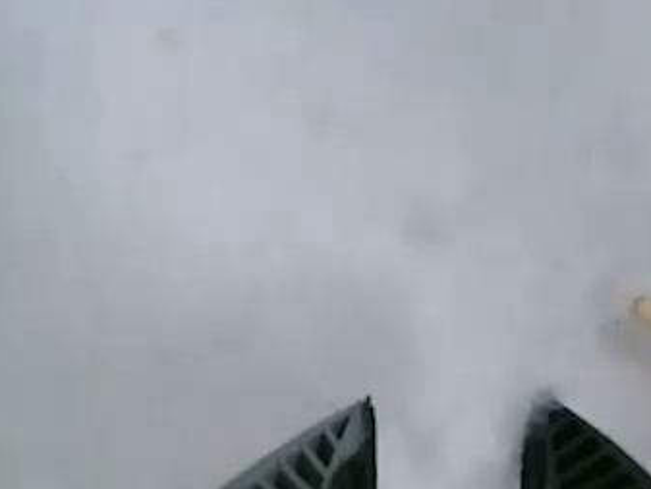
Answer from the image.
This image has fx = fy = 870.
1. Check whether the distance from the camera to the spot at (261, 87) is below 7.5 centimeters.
no
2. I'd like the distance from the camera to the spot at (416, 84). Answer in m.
around 0.179 meters
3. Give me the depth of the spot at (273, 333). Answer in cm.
around 17.2 centimeters
